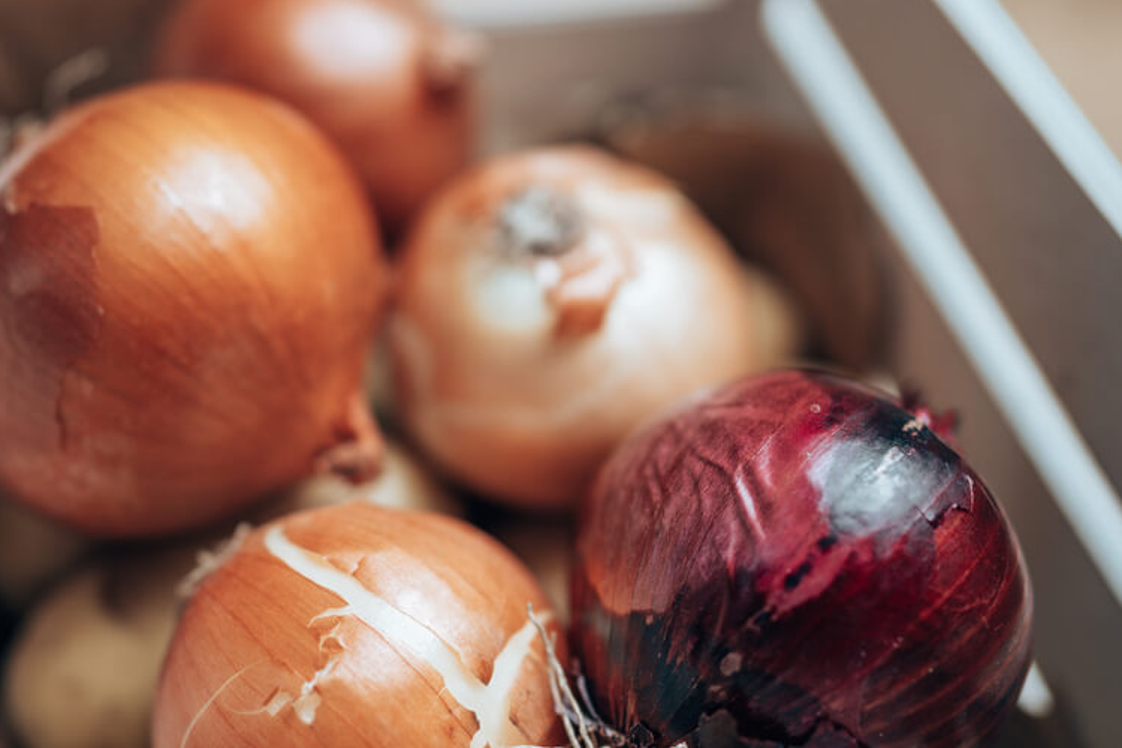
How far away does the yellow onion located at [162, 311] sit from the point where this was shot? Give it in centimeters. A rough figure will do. About 23 centimeters
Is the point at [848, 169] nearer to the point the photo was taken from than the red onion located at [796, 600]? No
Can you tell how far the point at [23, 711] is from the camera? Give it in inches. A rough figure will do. About 11 inches
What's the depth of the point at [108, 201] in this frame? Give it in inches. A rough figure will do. About 9 inches
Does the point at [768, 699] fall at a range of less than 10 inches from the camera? Yes
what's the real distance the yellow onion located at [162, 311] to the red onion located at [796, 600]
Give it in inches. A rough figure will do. About 5 inches
